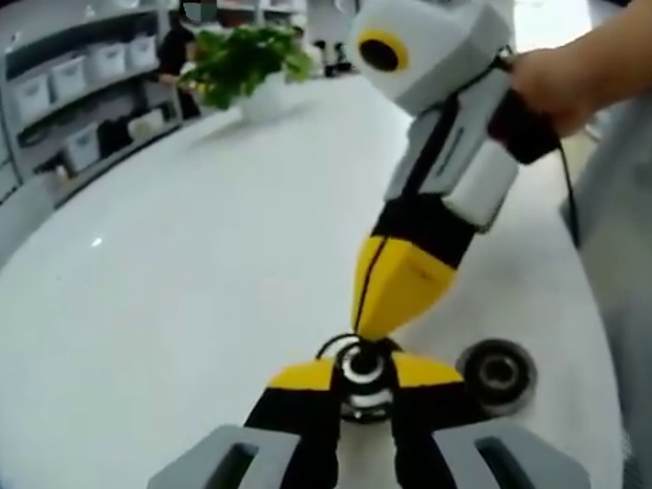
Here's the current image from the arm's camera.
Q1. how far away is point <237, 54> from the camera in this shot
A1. 22.2 inches.

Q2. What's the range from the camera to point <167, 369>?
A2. 6.3 inches.

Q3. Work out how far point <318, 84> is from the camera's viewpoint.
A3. 52.5 inches.

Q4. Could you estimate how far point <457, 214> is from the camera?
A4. 4.0 inches.

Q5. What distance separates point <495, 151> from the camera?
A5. 3.5 inches.

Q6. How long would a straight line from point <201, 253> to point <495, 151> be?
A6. 10.0 inches.

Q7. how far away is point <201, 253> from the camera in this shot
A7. 10.2 inches.

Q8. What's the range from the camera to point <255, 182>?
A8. 14.6 inches.

